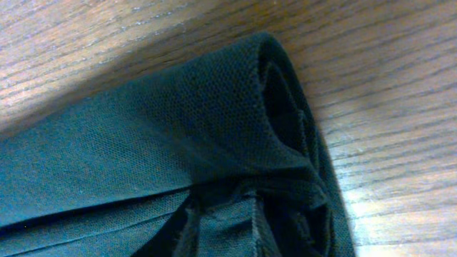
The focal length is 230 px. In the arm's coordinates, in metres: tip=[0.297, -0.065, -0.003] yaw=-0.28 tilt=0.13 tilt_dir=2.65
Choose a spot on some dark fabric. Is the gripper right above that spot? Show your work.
Dark fabric: pixel (176, 168)
Where the gripper would land: (226, 209)
Offset right in the image ≈ -0.020 m
Offset up in the image ≈ 0.017 m
Image right, in the arm's axes = (cos(yaw), sin(yaw)) = (cos(-0.28), sin(-0.28)) = (0.961, -0.276)
Image up, in the arm's axes = (-sin(yaw), cos(yaw)) = (0.276, 0.961)
Move = offset right × image right + offset up × image up = -0.020 × (0.961, -0.276) + 0.017 × (0.276, 0.961) = (-0.015, 0.022) m
Goal = tip + move = (0.297, -0.065) + (-0.015, 0.022) = (0.282, -0.043) m
Distance to move = √((-0.015)² + 0.022²) = 0.027 m
Lined up (within 0.02 m)? 0.027 ≥ 0.02, so no
